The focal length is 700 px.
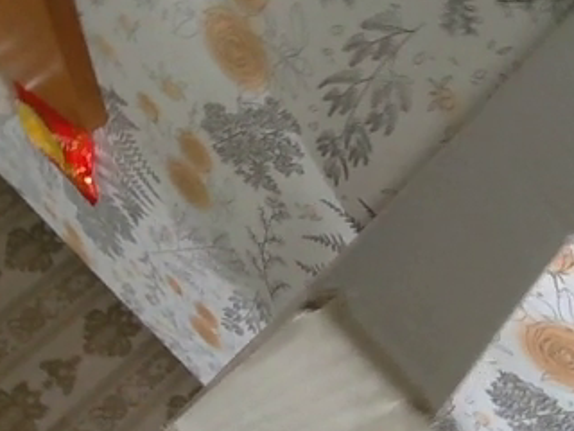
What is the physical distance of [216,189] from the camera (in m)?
0.42

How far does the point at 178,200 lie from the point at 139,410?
413mm

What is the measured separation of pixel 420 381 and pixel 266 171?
0.875 ft

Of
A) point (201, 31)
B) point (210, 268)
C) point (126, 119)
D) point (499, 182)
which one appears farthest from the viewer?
point (210, 268)

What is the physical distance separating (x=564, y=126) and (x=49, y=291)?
0.79 m

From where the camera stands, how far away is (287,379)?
137 mm

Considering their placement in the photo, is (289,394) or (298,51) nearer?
(289,394)

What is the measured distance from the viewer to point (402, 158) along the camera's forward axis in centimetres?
28.3

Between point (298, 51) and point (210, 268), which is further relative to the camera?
point (210, 268)

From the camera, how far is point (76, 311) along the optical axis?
2.742 ft

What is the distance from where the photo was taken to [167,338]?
73.5 cm

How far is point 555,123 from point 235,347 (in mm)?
487

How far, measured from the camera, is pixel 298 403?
5.53 inches

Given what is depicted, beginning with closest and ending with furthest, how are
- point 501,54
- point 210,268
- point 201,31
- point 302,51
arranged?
point 501,54 < point 302,51 < point 201,31 < point 210,268

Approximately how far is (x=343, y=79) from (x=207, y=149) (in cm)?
14.0

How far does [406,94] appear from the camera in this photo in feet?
0.85

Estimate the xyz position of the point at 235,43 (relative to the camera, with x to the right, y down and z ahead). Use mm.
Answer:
(-23, -77, 315)

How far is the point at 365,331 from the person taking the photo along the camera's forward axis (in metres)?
0.11

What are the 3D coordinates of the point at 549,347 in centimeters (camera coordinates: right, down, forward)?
(11.1, 5.6, 29.3)

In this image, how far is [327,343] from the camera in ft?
0.37

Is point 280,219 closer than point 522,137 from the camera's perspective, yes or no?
No

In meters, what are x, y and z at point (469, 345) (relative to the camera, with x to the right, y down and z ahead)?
(0.029, 0.021, 0.111)

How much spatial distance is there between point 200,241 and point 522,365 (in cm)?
25.2
